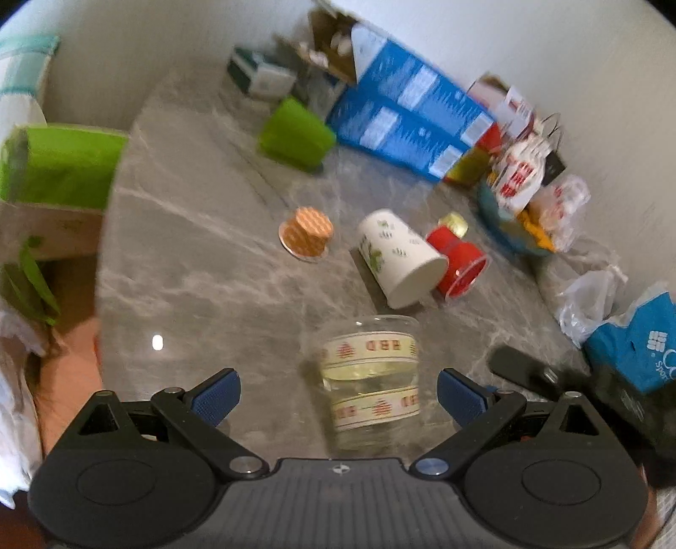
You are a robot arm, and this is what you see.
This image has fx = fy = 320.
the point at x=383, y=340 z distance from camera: 18.3 centimeters
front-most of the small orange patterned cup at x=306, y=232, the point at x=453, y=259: the small orange patterned cup at x=306, y=232
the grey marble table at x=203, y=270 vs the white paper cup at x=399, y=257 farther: the white paper cup
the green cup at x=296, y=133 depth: 34.0 centimeters
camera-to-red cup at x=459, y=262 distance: 32.5 centimeters
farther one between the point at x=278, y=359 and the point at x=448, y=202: the point at x=448, y=202
